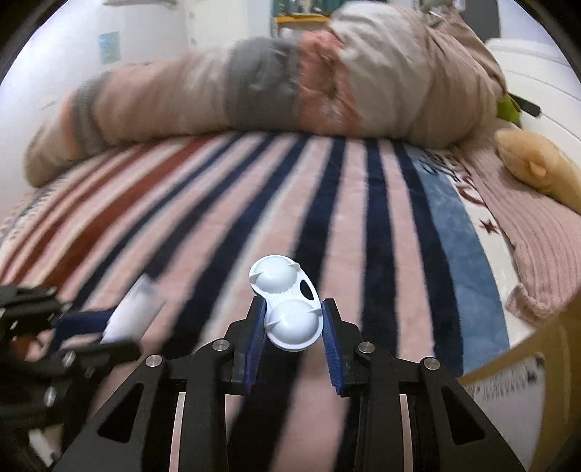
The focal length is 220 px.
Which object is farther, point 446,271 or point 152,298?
point 446,271

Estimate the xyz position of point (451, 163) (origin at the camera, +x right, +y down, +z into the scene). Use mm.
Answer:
(345, -181, 360)

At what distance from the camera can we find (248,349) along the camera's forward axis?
7.8cm

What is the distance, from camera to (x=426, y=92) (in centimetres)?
27.4

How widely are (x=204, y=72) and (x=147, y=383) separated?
503 mm

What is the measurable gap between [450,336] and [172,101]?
0.588 meters

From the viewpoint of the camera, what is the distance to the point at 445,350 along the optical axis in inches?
4.98

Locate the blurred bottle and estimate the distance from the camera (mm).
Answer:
(133, 312), 106 mm

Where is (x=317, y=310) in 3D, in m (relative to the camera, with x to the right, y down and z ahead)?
(0.014, 0.033, 0.112)

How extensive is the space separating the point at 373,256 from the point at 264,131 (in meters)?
0.386

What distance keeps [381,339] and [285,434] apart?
0.091 meters

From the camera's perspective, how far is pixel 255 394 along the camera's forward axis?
0.381ft

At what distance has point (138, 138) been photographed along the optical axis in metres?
0.436

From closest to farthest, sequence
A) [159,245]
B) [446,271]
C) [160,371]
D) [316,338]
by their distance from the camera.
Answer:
[160,371], [316,338], [446,271], [159,245]

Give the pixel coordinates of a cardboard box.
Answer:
(527,359)

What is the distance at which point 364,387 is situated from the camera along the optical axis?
0.064 meters

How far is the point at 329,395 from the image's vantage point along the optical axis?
4.54 inches

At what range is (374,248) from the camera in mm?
202

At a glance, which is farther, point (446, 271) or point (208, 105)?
point (208, 105)
